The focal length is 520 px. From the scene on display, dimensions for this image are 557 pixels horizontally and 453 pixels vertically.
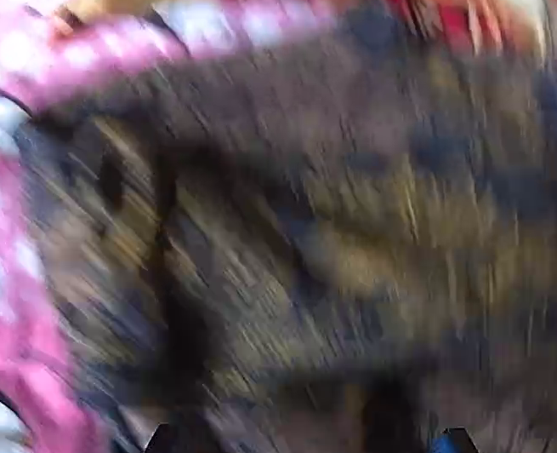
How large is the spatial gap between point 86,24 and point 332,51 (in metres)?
0.125

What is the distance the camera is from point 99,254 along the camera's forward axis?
0.547 feet

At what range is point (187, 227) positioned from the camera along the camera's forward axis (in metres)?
0.172

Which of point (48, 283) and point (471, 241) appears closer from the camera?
point (48, 283)

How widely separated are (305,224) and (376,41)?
0.114m

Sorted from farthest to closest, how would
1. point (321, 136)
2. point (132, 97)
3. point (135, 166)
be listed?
point (321, 136) > point (132, 97) > point (135, 166)

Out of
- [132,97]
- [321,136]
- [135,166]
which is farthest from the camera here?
[321,136]

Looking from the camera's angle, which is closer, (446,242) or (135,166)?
(135,166)

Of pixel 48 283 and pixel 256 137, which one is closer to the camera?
pixel 48 283

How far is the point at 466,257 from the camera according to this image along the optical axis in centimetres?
19.8

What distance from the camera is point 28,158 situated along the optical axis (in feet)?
0.528

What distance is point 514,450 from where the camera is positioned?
163 mm

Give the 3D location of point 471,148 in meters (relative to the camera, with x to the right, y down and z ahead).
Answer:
(0.088, -0.038, 0.230)

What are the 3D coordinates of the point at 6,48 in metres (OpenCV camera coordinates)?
(-0.162, -0.112, 0.272)

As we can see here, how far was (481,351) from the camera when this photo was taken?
182mm

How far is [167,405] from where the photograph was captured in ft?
0.509

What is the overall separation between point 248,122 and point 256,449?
0.410 ft

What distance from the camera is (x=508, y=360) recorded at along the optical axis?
0.182 m

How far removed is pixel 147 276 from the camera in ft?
0.547

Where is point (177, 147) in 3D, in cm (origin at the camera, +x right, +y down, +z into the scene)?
(-3.8, -3.0, 19.3)

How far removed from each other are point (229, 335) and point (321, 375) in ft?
0.109

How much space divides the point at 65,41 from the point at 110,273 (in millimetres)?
151

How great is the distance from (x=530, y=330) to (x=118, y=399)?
0.517 feet
